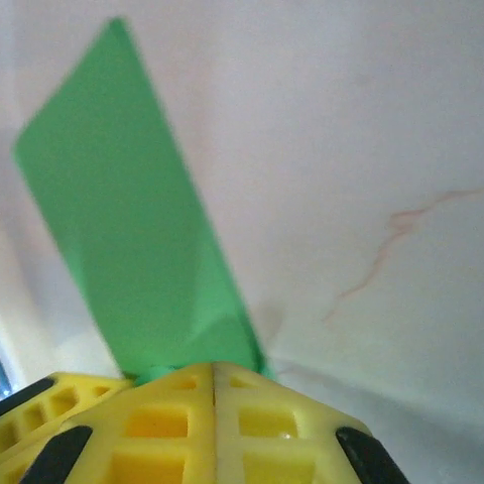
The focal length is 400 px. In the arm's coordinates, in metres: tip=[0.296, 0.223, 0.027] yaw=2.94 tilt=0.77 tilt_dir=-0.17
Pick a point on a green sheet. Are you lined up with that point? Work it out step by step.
Green sheet: pixel (130, 232)
Going straight down, the gripper lands at: (258, 348)
Gap right in the image ≈ -0.054 m
Gap up in the image ≈ 0.015 m
Image right, in the arm's axes = (cos(yaw), sin(yaw)) = (cos(2.94), sin(2.94)) = (-0.980, 0.200)
Image up, in the arm's axes = (-sin(yaw), cos(yaw)) = (-0.200, -0.980)
Move = gap right · image right + gap up · image up = -0.054 · (-0.980, 0.200) + 0.015 · (-0.200, -0.980) = (0.050, -0.026) m
Goal = tip + move = (0.296, 0.223) + (0.050, -0.026) = (0.346, 0.197) m
Length of the move = √(0.050² + (-0.026)²) = 0.056 m
Lined up (within 0.02 m)? 0.056 ≥ 0.02, so no
